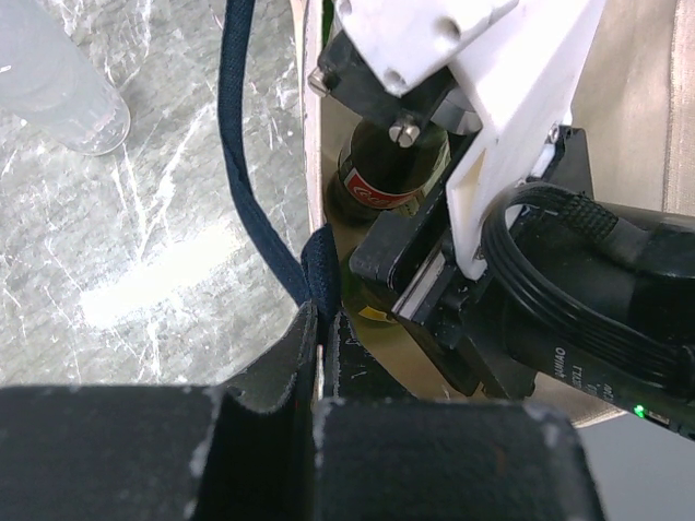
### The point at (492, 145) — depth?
In camera coordinates, the point at (492, 145) has a depth of 9.6 centimetres.

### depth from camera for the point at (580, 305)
The point at (580, 305) appears at a camera distance of 10.2 centimetres.

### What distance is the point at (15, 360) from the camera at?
The estimated depth of the point at (15, 360) from the camera is 35.6 centimetres.

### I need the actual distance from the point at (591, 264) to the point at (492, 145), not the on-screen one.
A string stretched from the point at (591, 264) to the point at (492, 145) would measure 4.3 centimetres.

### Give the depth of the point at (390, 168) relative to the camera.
The point at (390, 168) has a depth from the camera of 23.7 centimetres.

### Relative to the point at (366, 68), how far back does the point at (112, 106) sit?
The difference in camera distance, the point at (112, 106) minus the point at (366, 68), is 25.1 centimetres.

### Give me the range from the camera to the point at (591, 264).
Measured from the camera, the point at (591, 264) is 11.0 centimetres away.

